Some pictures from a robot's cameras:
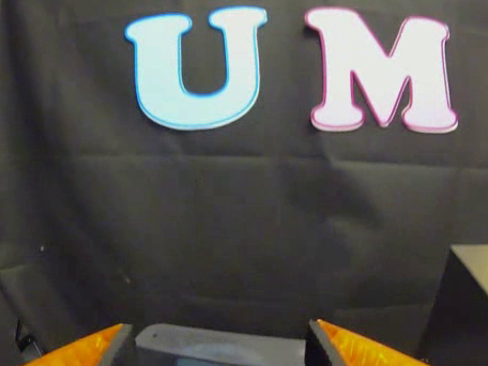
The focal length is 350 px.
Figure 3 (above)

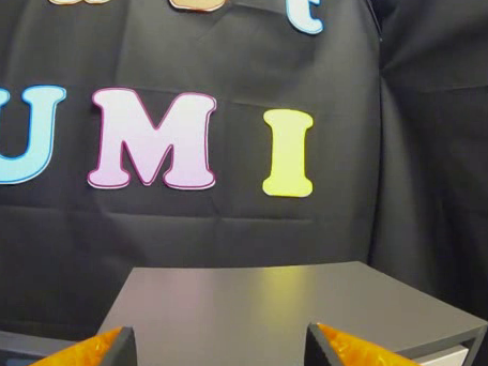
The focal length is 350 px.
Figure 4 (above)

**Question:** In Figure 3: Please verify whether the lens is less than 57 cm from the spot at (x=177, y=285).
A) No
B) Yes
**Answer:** A)

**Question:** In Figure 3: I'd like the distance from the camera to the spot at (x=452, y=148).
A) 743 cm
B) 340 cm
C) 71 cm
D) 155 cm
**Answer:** C)

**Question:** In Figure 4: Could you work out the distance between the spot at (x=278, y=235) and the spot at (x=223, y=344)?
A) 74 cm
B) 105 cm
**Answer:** A)

